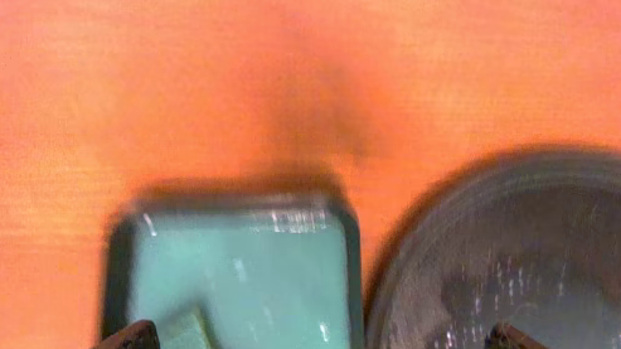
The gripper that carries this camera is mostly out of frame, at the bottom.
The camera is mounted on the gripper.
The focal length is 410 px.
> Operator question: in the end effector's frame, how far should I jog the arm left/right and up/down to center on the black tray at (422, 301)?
7.9 centimetres to the right / 14.1 centimetres down.
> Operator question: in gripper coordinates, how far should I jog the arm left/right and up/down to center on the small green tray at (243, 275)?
6.3 centimetres to the left / 12.6 centimetres down.
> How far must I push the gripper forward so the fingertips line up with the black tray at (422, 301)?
18.2 centimetres.
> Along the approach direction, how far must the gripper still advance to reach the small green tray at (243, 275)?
19.6 centimetres.
